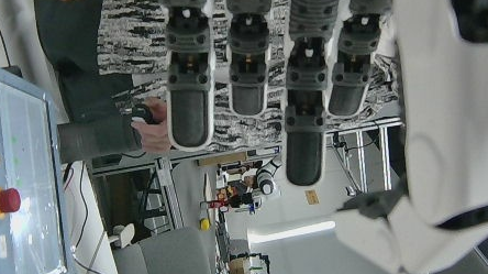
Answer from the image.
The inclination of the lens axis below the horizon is 3°.
